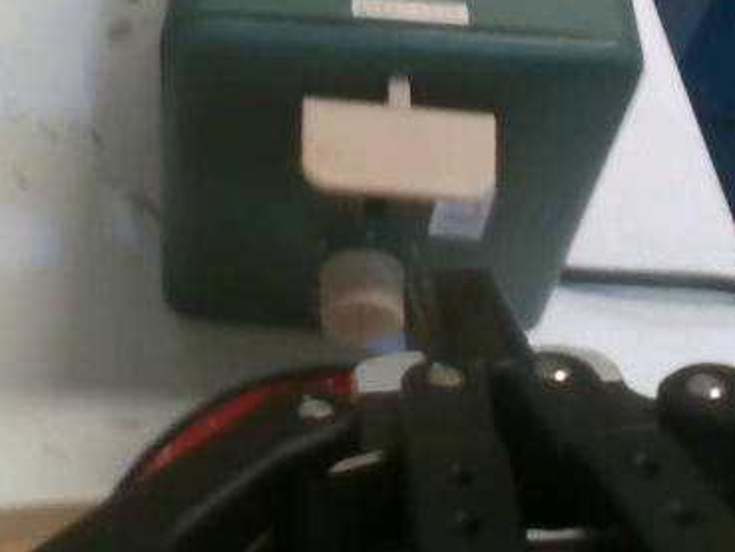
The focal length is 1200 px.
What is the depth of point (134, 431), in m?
0.404
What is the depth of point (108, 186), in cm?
46.4
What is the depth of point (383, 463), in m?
0.135
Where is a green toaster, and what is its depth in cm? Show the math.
Position in the image: (401, 74)
Endpoints: (170, 1), (630, 1)
Size in the image = 630 - 170 = 460 px
Real size ≈ 12.1 cm
Distance from the camera = focal length · real size / size in the image = 1200 · 12.1 / 460 = 31.6 cm
